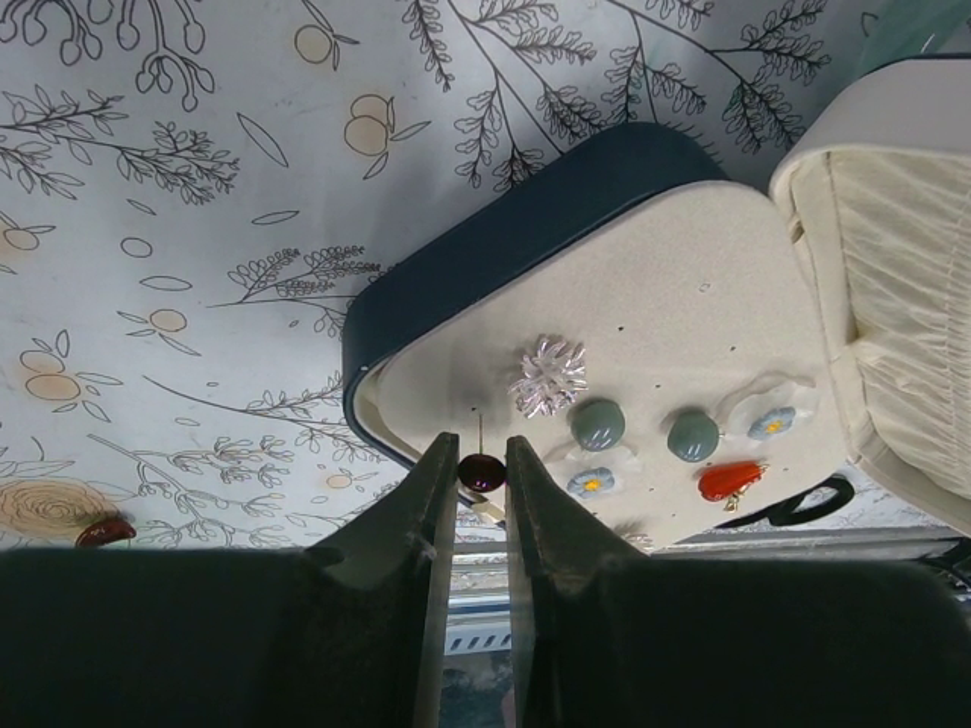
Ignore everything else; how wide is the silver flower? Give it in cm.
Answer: 1.5
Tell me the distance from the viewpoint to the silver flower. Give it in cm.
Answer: 13.7
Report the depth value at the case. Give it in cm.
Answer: 13.0
